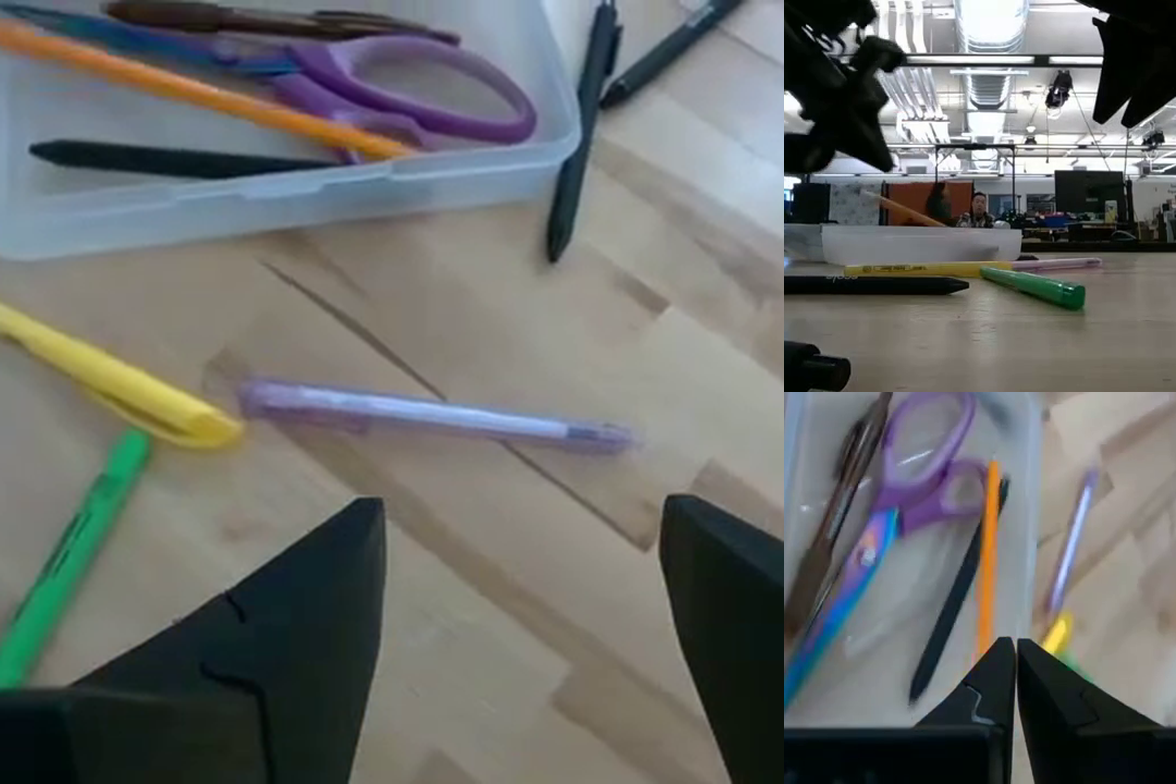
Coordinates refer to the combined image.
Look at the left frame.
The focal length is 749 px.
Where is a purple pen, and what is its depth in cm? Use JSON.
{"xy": [432, 413], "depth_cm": 25.4}
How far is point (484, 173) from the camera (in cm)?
26.0
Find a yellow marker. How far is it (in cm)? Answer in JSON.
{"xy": [51, 351], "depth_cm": 24.4}
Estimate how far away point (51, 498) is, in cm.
23.3
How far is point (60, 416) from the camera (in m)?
0.243
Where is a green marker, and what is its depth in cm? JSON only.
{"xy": [65, 562], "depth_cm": 22.0}
